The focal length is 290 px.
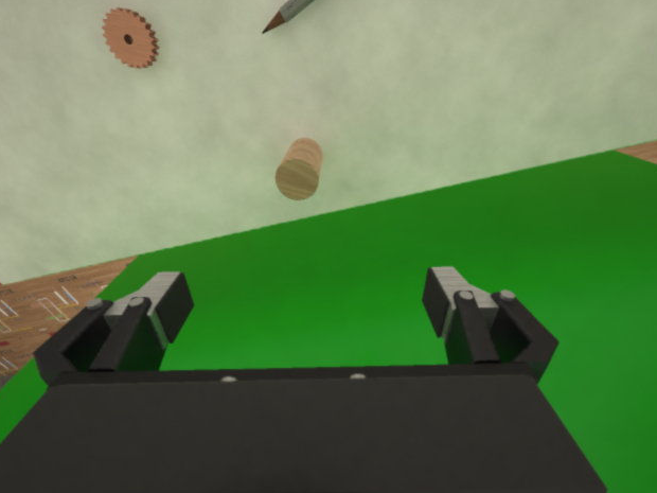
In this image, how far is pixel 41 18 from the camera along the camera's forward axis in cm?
23.3

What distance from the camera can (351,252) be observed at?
0.421m

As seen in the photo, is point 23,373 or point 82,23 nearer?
point 82,23

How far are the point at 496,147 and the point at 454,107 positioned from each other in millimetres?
57

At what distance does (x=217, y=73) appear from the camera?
0.248 metres

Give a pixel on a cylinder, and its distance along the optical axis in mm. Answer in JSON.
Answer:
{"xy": [300, 170], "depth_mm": 220}

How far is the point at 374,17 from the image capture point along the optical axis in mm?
225

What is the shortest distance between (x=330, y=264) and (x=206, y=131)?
22.1 centimetres

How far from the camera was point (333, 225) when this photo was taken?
19.99 inches

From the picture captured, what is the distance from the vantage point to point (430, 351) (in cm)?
25.7

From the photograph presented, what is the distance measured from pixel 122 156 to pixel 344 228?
30.7 cm

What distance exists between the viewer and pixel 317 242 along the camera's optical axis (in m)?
0.472

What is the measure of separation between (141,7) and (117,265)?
1275 mm

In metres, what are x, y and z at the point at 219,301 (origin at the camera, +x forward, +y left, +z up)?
(0.403, 0.148, -0.076)

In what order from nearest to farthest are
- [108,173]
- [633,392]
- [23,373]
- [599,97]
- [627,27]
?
[633,392] < [627,27] < [599,97] < [108,173] < [23,373]

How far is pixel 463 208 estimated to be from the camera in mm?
445

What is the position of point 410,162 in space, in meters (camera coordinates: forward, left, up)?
(0.282, -0.079, 0.080)

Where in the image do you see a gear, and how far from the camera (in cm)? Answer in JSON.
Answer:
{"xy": [122, 33], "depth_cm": 22.9}

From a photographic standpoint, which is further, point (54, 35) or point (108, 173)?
point (108, 173)
